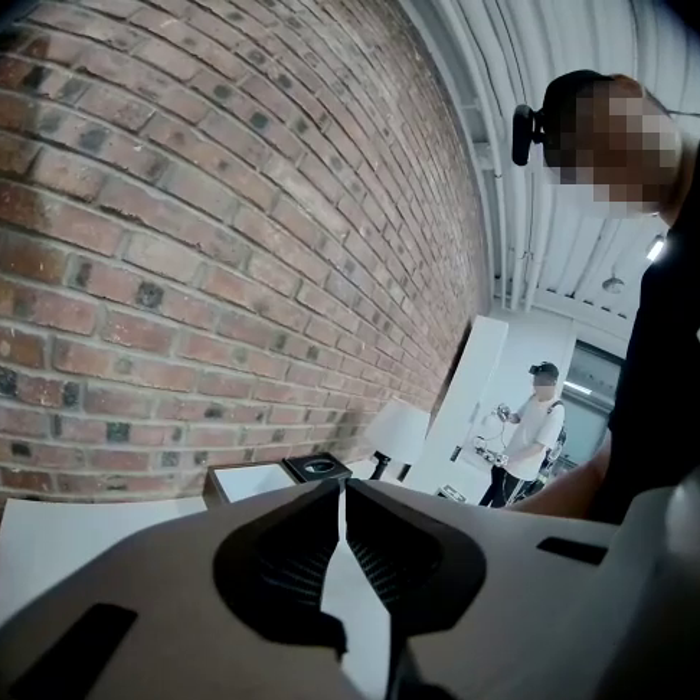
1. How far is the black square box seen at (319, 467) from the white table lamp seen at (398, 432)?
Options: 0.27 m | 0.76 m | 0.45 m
0.27 m
